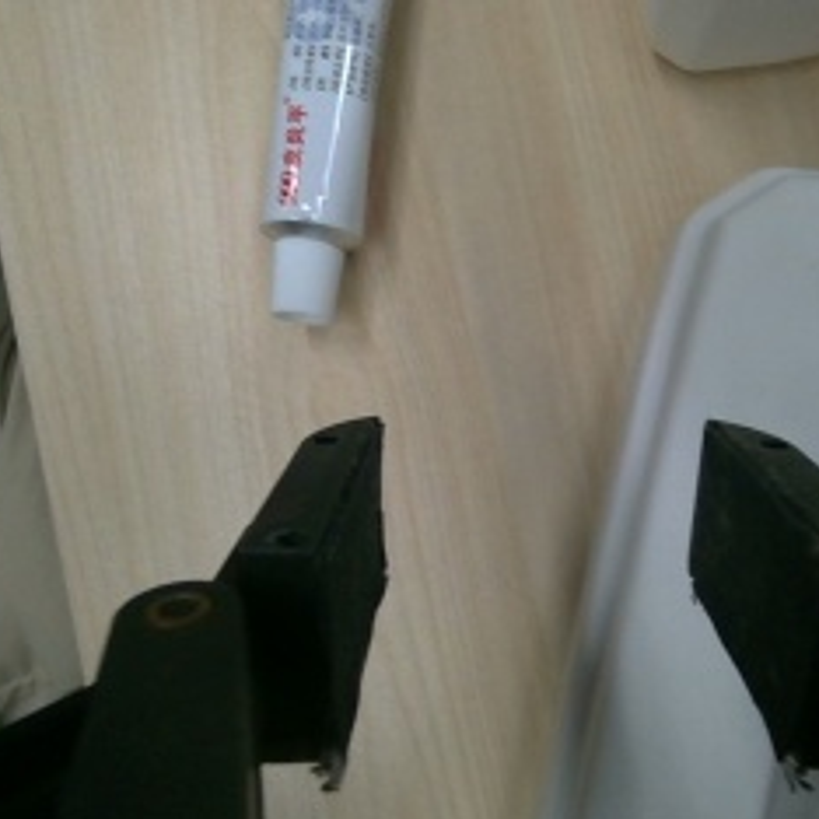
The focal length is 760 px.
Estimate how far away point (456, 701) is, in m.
0.171
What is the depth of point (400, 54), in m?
0.178
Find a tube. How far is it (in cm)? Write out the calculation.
Position in the image: (313, 89)
Opposite edges: (269, 153), (367, 165)
Size in the image = sqrt((367 - 269)^2 + (165 - 153)^2) = 99 px
Actual size ≈ 2.0 cm
Distance from the camera = focal length * actual size / size in the image = 760 * 2.0 / 99 = 15.4 cm
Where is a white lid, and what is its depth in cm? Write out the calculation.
Position in the image: (309, 257)
Opposite edges: (308, 239), (308, 323)
Size in the image = 323 - 239 = 84 px
Actual size ≈ 1.8 cm
Distance from the camera = focal length * actual size / size in the image = 760 * 1.8 / 84 = 16.3 cm
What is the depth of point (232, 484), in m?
0.176
